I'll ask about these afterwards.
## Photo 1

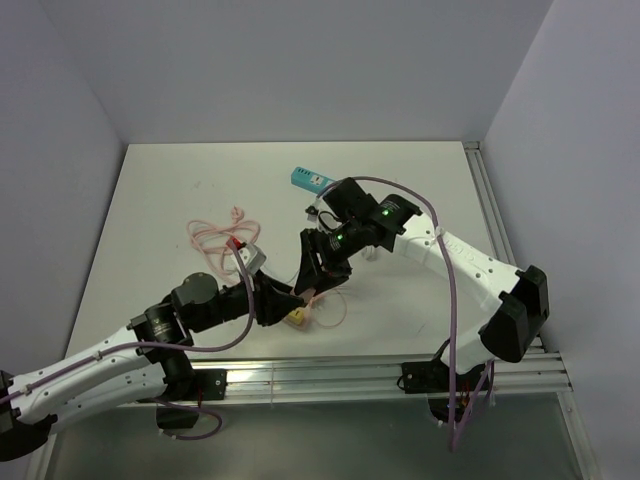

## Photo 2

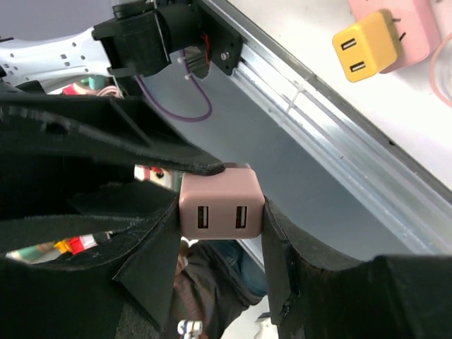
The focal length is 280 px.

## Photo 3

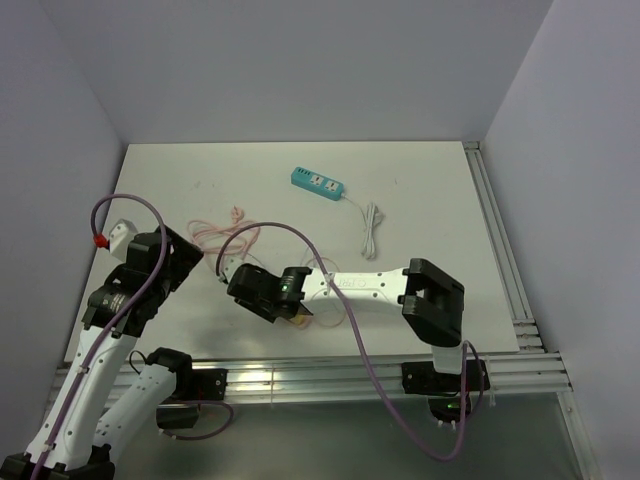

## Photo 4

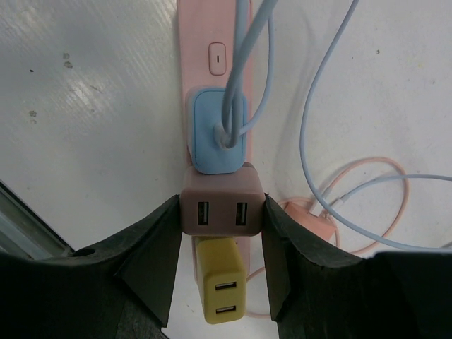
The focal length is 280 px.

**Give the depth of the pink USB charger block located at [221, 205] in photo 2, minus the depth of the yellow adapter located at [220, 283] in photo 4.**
-3.3 cm

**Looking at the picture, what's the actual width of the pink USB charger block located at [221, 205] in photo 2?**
Roughly 3.9 cm

